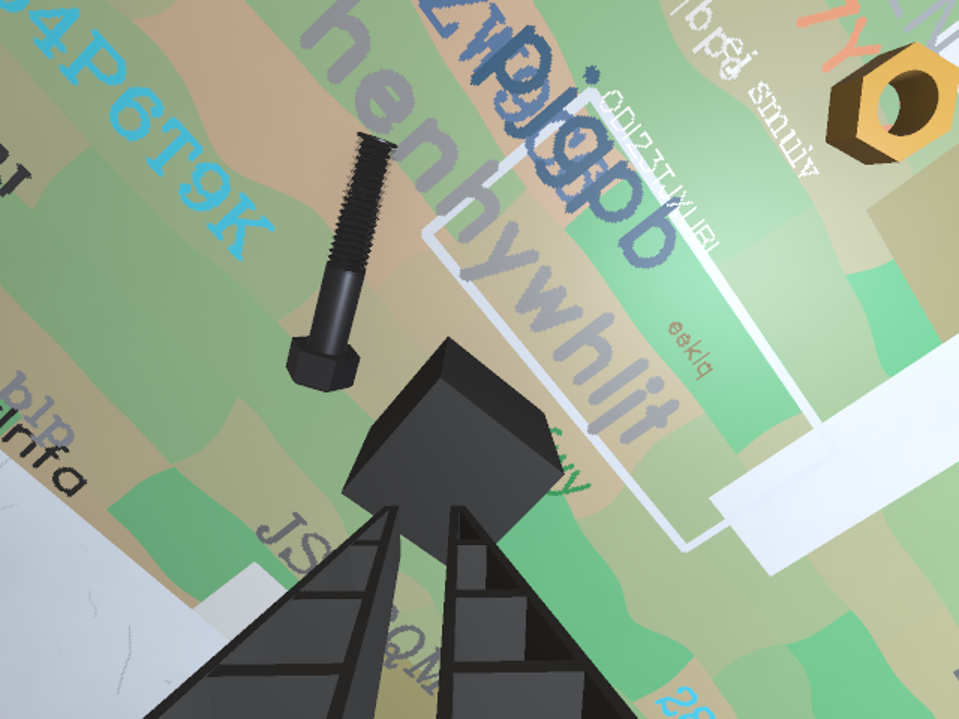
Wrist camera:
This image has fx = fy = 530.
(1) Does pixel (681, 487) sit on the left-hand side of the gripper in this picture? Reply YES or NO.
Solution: NO
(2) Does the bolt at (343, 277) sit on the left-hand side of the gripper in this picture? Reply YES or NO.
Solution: YES
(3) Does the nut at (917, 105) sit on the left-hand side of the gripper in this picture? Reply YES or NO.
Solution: NO
